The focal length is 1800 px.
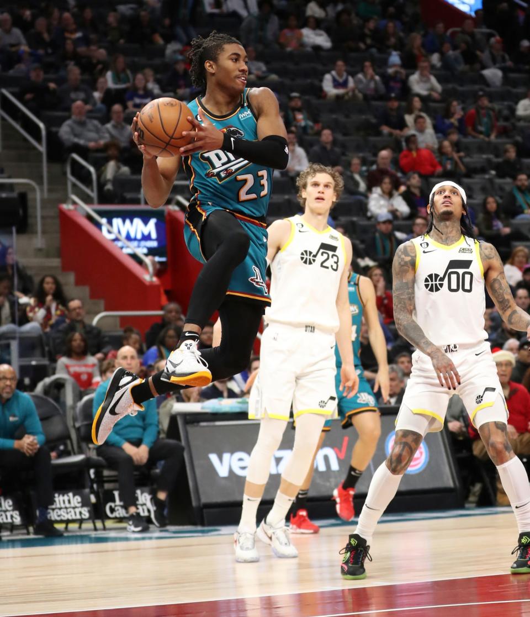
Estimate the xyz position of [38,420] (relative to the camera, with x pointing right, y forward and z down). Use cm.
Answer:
(-203, 1617, 100)

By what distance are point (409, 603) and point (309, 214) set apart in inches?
199

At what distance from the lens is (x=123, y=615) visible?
782 centimetres

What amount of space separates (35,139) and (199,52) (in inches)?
813

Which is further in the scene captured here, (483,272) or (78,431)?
(78,431)

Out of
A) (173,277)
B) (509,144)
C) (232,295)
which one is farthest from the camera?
(509,144)

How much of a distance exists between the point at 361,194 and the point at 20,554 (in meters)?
16.4

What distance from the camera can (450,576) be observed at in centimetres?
952

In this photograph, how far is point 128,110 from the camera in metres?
28.8

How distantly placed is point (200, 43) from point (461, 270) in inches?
83.4

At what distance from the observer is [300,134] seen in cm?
2966

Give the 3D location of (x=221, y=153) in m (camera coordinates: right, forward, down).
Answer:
(-0.21, 8.79, -0.76)

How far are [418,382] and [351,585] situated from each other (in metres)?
1.29

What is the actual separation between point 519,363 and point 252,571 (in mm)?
9877

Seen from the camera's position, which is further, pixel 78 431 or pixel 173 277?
pixel 173 277

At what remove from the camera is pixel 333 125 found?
3143cm

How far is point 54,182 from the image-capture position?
29.0m

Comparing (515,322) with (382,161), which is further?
(382,161)

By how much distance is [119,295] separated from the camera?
25940 mm

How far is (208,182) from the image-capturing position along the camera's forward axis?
8870mm

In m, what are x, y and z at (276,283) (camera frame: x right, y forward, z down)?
(0.08, 12.31, -0.17)

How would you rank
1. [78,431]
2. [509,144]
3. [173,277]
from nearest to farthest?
[78,431] < [173,277] < [509,144]

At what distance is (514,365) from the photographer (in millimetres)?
19180
